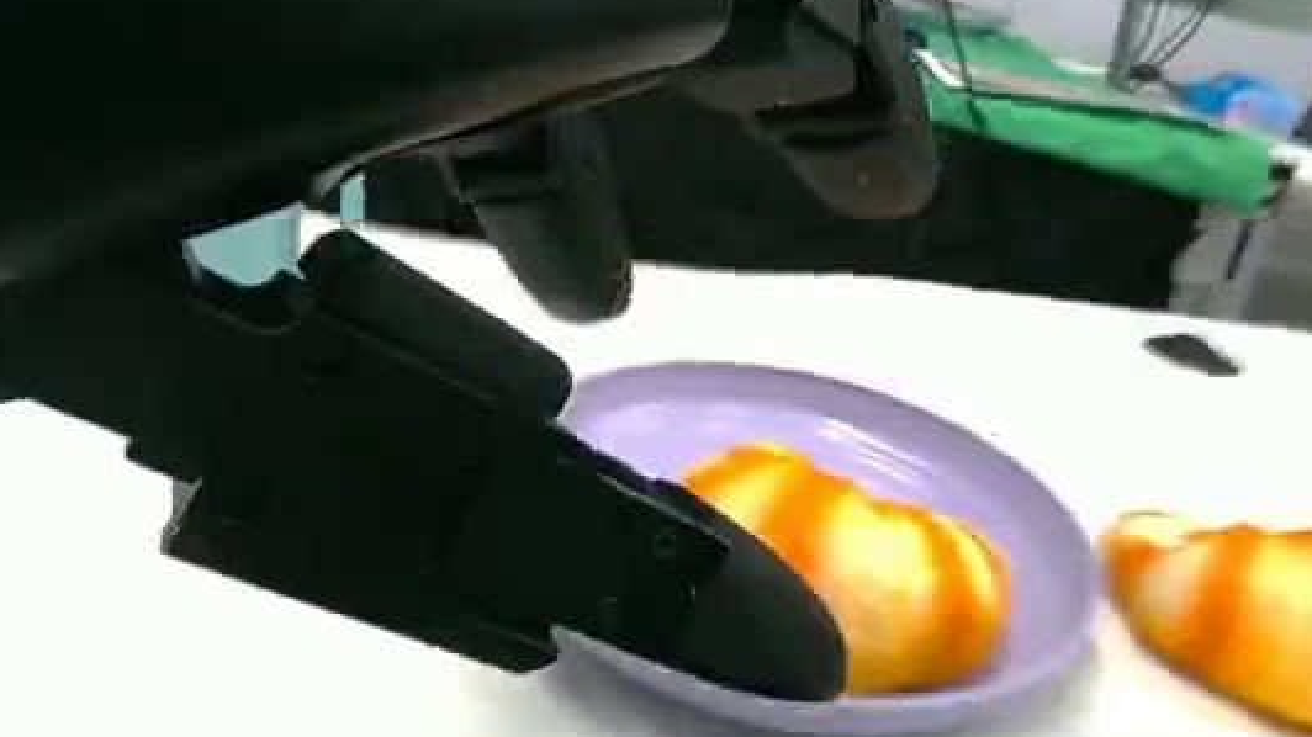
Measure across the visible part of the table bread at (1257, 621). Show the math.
Actual span ≈ 5.6 cm
Endpoints: (1244, 708), (1272, 528)
Apparent span = √((1272 - 1244)² + (708 - 528)²) = 182 px
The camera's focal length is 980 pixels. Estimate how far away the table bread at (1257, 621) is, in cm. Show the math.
Distance from the camera = focal length · actual span / apparent span = 980 · 5.6 / 182 = 30.2 cm
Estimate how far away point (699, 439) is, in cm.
38.5
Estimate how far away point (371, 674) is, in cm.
24.9
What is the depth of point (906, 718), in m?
0.234
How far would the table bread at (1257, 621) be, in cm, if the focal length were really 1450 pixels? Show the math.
Distance from the camera = focal length · actual span / apparent span = 1450 · 5.6 / 182 = 44.6 cm
